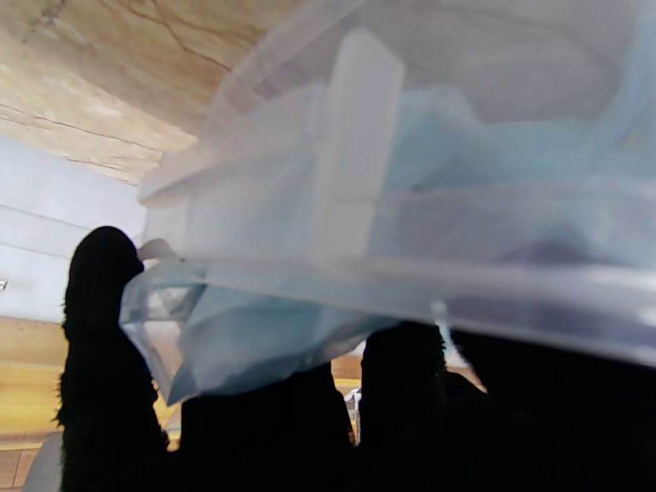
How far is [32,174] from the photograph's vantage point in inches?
9.62

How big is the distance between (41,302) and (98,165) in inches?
4.75

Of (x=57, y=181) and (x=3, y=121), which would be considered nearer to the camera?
(x=3, y=121)

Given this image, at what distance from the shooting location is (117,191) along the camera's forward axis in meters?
0.28

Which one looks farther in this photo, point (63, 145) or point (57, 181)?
point (57, 181)

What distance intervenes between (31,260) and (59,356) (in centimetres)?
8.0

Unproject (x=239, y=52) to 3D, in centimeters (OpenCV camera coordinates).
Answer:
(-2.6, -5.6, 10.6)

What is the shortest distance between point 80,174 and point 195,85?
7.45 inches

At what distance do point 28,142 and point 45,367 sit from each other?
0.559 ft

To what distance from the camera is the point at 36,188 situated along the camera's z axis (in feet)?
0.81

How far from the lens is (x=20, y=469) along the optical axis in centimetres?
24.9

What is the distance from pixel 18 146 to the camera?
0.743 feet

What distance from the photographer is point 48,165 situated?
245mm

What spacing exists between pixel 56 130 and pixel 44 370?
190 millimetres

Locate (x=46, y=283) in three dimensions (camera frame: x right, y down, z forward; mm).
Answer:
(-218, 29, 267)

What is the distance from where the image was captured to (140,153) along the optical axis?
204 mm

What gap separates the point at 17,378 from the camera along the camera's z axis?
0.835 ft

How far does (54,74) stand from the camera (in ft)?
0.45

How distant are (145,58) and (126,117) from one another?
0.05 meters

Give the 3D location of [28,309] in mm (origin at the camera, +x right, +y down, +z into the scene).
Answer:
(-227, 48, 260)
